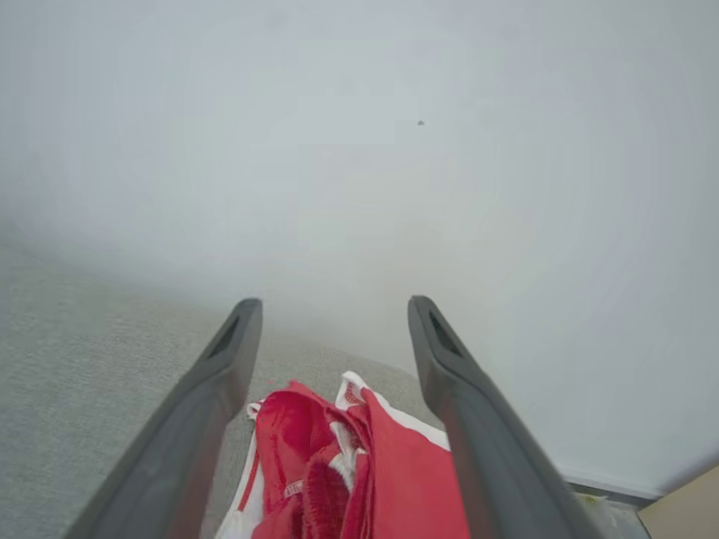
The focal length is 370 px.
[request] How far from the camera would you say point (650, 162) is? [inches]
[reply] 16.4 inches.
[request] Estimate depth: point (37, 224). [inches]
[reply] The depth is 16.7 inches.
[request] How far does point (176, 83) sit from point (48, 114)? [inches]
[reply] Best guess: 5.7 inches.
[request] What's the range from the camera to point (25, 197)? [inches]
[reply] That's 16.1 inches.
